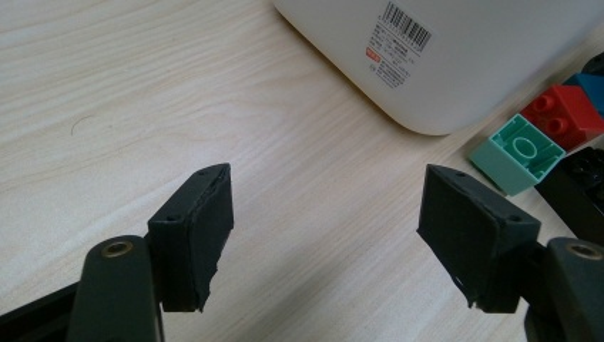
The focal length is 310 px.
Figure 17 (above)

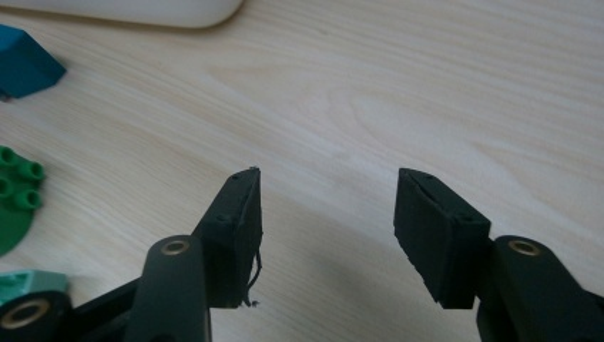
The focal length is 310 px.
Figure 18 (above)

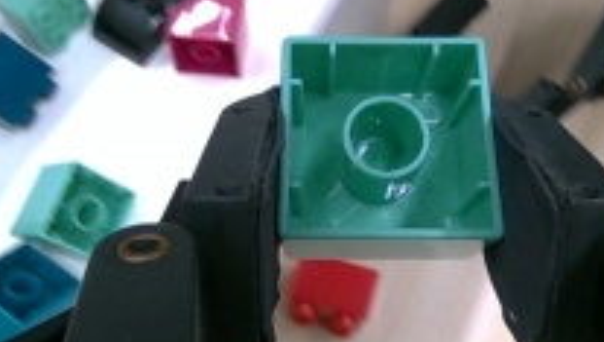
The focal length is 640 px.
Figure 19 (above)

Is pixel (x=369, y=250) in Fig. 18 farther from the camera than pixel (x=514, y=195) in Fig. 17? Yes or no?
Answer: No
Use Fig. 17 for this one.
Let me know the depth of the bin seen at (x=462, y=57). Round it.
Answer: 13 cm
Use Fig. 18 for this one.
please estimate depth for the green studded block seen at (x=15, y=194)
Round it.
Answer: 15 cm
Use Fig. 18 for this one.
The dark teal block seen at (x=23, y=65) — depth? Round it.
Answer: 17 cm
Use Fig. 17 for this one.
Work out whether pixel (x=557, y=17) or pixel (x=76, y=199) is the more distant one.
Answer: Pixel (x=76, y=199)
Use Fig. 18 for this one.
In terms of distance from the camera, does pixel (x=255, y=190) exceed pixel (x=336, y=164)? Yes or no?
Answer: No
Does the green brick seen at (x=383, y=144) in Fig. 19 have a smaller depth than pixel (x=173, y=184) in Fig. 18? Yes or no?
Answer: Yes
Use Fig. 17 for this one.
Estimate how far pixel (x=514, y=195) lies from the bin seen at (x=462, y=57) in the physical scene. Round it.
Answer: 9 cm
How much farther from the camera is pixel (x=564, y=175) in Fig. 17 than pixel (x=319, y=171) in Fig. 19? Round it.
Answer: 4 cm
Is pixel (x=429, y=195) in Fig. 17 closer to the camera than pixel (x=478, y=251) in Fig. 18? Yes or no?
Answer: No
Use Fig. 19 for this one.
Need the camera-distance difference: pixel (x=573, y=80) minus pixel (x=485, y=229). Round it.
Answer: 14 cm
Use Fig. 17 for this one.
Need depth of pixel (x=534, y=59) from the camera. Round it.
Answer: 13 cm
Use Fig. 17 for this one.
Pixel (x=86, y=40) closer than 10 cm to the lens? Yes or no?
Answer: No
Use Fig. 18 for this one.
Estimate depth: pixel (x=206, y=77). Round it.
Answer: 19 cm
